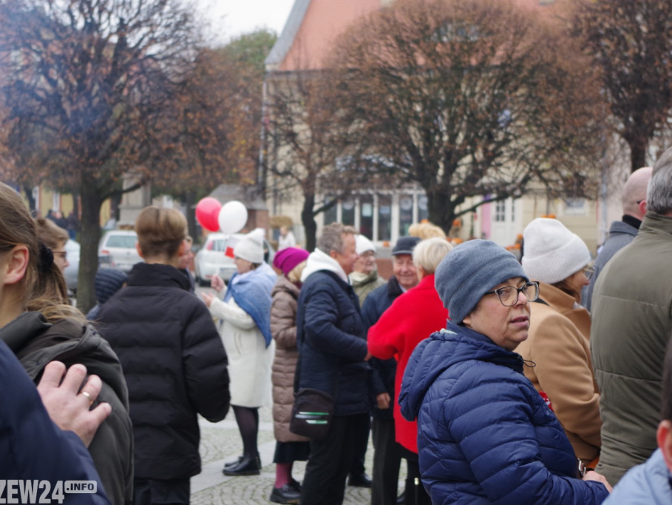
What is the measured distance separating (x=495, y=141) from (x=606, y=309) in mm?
21252

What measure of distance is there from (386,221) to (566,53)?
20.9 metres

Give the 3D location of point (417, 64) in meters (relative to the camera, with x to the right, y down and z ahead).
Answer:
(2.19, -5.06, 23.45)

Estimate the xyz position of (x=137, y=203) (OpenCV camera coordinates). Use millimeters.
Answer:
(-13425, -3319, 58525)

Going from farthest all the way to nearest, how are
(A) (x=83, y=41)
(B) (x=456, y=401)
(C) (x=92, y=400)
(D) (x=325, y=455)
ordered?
(A) (x=83, y=41) → (D) (x=325, y=455) → (B) (x=456, y=401) → (C) (x=92, y=400)

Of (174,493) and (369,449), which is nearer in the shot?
(174,493)

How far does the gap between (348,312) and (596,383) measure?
255 centimetres

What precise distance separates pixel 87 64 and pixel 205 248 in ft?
31.5

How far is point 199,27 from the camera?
70.4ft

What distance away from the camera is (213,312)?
724cm

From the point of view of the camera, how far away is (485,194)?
81.2ft

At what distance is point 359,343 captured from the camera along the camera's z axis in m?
5.67

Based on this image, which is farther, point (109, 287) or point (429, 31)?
point (429, 31)

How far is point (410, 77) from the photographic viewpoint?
23586mm

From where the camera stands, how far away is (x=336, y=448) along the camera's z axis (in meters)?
5.62

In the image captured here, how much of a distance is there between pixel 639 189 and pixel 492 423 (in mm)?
2566

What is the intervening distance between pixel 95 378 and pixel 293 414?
3705mm

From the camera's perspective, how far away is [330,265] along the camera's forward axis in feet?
19.3

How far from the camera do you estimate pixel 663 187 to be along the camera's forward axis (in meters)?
3.05

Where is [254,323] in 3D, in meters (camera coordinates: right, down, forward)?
(-0.70, 0.60, 7.43)

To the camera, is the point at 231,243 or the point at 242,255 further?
the point at 231,243

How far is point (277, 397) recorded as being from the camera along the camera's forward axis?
6712 mm

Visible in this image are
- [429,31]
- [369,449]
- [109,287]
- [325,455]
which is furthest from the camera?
[429,31]
